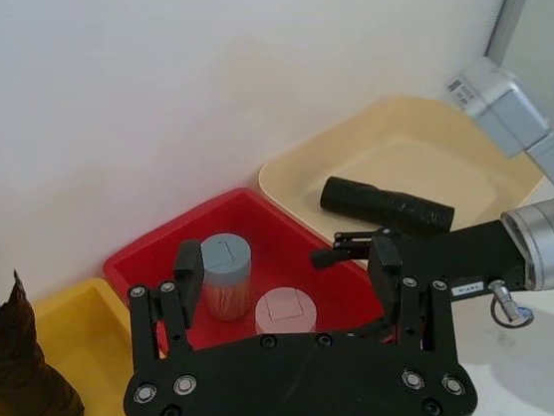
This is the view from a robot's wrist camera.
- Distance to the cream tray at (475,163) exceeds distance to pixel (5,350) by how much (millimetres)? Reply in plain English.
- About 405 millimeters further away.
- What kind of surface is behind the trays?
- A plain white wall
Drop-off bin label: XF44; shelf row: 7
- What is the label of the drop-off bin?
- The drop-off bin is labelled XF44.
- Is the distance from the camera to pixel (538,132) smaller than the distance from the camera to pixel (303,176)? Yes or no?
- yes
- I'm trying to figure out how much farther back pixel (428,186) is than pixel (50,94). Any idea (millimetres)? Reply in plain English.
- My estimate is 330 millimeters.
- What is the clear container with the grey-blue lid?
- A jar of toothpicks, it seems
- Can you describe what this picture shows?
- A black robot gripper is in front of red, yellow and cream trays holding a few items, with part of another robot arm on the right.
- How far are the cream tray at (475,163) and pixel (538,132) from each other (millimetres)? Reply in plain English.
- Just about 457 millimeters.
